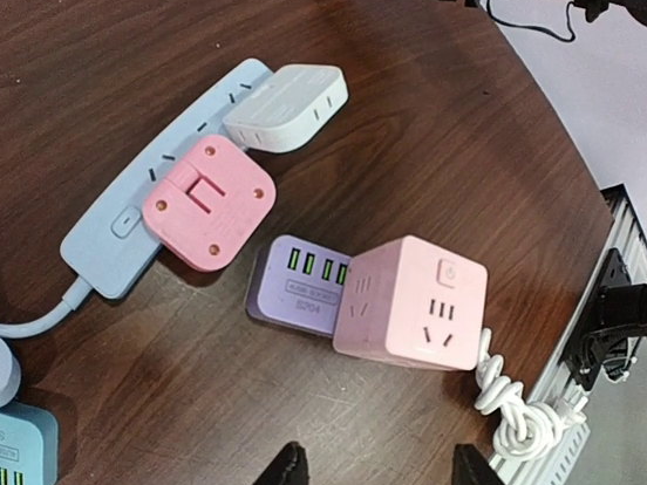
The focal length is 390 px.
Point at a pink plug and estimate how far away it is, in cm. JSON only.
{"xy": [414, 295], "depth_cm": 18.8}
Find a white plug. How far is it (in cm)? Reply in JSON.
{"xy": [299, 98], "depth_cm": 19.8}
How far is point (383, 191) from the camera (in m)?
0.299
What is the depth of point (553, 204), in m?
0.418
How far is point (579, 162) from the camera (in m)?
0.473
